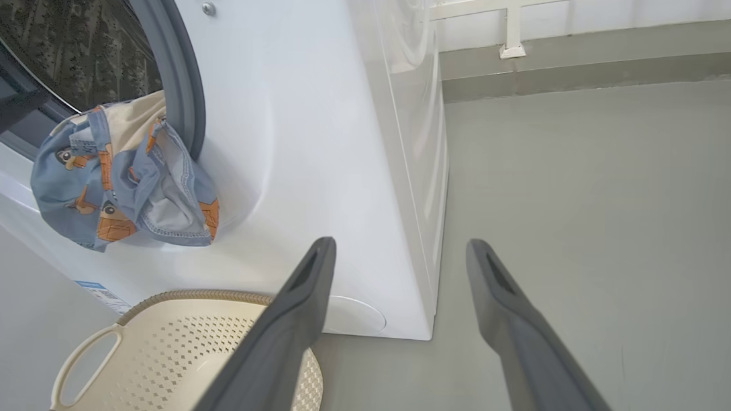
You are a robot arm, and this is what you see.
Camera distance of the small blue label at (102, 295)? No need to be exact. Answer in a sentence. The picture puts the small blue label at (102, 295) at a depth of 0.56 m.
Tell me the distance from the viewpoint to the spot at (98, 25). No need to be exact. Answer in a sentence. The camera is separated from the spot at (98, 25) by 0.53 m.
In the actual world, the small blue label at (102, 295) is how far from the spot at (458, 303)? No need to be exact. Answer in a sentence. As the crow flies, the small blue label at (102, 295) to the spot at (458, 303) is 0.57 m.
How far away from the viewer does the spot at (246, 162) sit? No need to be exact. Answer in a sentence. The depth of the spot at (246, 162) is 0.30 m.
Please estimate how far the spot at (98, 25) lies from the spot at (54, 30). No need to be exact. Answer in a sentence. Going straight from the spot at (98, 25) to the spot at (54, 30) covers 0.09 m.
